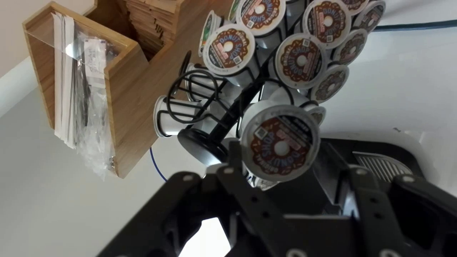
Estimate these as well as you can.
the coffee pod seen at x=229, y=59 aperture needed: 5.4 cm
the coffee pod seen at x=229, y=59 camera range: 23.4 cm
